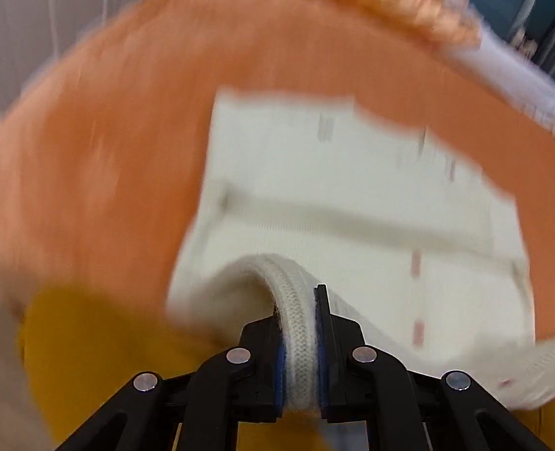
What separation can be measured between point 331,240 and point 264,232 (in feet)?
0.25

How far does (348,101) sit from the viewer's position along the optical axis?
1.602 ft

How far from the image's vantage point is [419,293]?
0.32 meters

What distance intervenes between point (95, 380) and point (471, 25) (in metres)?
1.35

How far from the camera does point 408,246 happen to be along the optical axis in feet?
1.15

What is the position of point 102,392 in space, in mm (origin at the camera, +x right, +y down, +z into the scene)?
(-147, 135, 190)

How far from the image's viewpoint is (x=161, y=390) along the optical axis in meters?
0.06

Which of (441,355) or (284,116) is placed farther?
(284,116)

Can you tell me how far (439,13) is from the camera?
73.6 centimetres

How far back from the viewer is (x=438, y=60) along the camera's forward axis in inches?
32.68

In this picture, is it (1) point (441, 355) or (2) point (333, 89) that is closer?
(1) point (441, 355)

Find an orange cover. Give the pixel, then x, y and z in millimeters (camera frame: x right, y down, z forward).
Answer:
(106, 166), at (-198, -66, 305)

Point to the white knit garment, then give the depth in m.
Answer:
[351, 186], 0.376 m

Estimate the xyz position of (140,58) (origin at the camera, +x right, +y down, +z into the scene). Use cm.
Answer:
(-23.9, -28.0, 41.9)

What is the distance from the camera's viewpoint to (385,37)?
2.530 feet

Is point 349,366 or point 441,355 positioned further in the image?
point 441,355

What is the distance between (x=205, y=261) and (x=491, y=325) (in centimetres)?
37.6

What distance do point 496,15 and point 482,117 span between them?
139.6 cm

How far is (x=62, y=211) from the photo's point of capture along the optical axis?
0.862 feet
